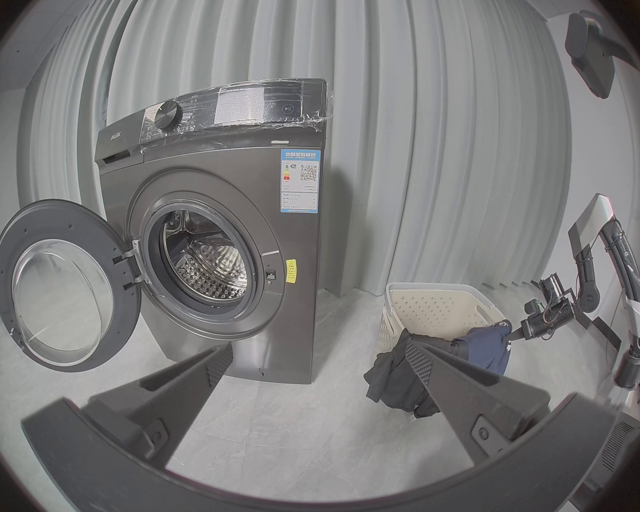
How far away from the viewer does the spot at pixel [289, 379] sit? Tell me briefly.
Roughly 57.5 centimeters.
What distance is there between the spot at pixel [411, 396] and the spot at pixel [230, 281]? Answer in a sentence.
They're about 70.8 centimeters apart.
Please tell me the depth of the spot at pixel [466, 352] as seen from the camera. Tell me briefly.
Roughly 37.5 centimeters from the viewpoint.
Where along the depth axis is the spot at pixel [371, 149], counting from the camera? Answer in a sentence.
It's roughly 82.1 centimeters from the lens.
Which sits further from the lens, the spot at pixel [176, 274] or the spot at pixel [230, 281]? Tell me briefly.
The spot at pixel [230, 281], by depth.
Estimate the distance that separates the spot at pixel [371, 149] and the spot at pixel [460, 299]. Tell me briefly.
78.1 centimeters
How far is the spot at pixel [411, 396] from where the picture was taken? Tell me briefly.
Roughly 39.2 centimeters from the viewpoint.
